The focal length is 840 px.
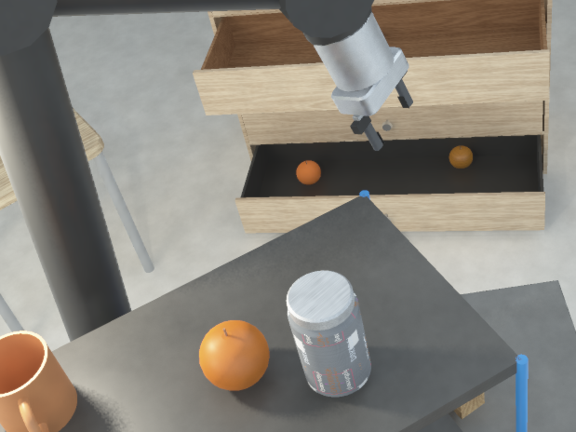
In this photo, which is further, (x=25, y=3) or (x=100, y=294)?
(x=100, y=294)

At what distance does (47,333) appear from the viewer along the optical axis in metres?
2.273

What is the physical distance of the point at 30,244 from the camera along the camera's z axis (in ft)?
8.364

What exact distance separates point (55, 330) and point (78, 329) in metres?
1.354

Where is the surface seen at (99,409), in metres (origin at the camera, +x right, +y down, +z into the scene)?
(-0.191, 0.195, 0.855)

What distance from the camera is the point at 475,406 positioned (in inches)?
43.96

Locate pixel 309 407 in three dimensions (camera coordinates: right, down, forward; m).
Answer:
(0.021, 0.184, 0.808)

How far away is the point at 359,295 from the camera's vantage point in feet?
2.937

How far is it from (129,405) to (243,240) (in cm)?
153.9

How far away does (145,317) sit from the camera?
93.2 centimetres

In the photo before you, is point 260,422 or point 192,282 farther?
point 192,282

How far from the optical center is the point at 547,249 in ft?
7.048

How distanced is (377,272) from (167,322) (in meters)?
0.236

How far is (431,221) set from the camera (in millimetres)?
2227

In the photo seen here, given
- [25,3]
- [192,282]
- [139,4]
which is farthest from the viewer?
[192,282]

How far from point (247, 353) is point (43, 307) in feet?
5.506

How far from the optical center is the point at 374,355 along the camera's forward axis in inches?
32.93

